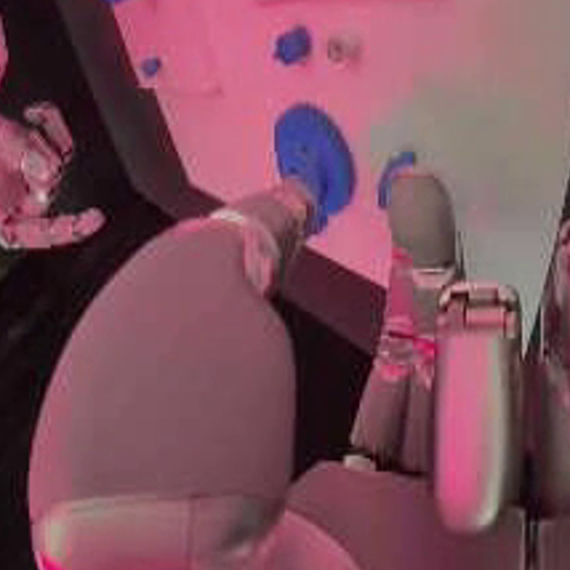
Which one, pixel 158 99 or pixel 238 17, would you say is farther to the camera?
pixel 158 99

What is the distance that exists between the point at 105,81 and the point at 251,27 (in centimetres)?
43.3

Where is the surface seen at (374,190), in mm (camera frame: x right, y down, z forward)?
(53, -46, 210)

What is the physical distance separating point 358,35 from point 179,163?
1.170ft

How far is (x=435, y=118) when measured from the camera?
15.0cm

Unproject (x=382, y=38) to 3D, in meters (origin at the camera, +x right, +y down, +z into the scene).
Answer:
(0.042, -0.090, 0.146)

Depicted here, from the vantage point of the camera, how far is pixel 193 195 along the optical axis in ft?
1.630

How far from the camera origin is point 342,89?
0.183m

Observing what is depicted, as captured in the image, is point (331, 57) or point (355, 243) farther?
point (355, 243)

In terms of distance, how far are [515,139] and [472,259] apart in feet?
0.223

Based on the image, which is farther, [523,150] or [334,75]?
[334,75]

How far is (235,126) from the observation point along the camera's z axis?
11.45 inches

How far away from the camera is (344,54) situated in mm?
150

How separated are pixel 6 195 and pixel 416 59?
0.346 meters

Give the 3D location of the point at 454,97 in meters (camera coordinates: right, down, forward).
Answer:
(0.072, -0.065, 0.136)

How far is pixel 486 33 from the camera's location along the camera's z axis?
0.360 ft

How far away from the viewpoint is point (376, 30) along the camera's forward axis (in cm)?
14.5

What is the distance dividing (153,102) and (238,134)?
184 millimetres

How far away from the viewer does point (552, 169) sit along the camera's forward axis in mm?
119

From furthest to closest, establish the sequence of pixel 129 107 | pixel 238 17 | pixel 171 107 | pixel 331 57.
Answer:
pixel 129 107, pixel 171 107, pixel 238 17, pixel 331 57

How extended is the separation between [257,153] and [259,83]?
62mm

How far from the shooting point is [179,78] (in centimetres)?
28.9

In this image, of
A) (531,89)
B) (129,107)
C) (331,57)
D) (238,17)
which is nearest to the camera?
(531,89)
